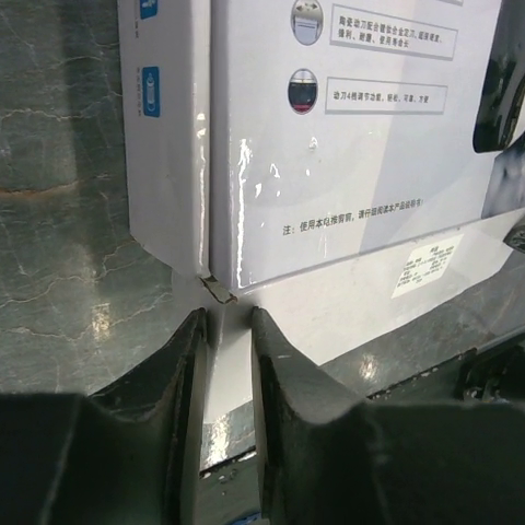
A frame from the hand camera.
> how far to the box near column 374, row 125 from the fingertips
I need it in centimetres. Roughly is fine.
About 9 cm.
